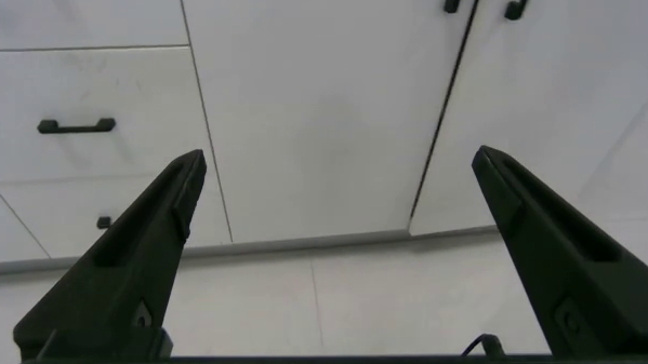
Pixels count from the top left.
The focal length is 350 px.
I'm trying to figure out how much farther back the spot at pixel (445,91) is than the spot at pixel (577,307). Any idea?
Answer: 48.1 cm.
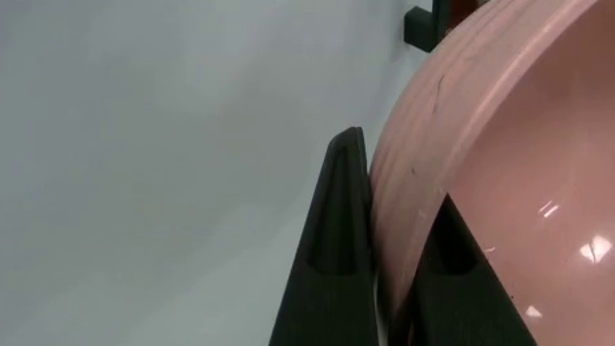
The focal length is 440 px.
I'm trying to figure out how much farther back the spot at pixel (299,76) is than the spot at pixel (95,2). Any idea?
Answer: 6.9 cm.
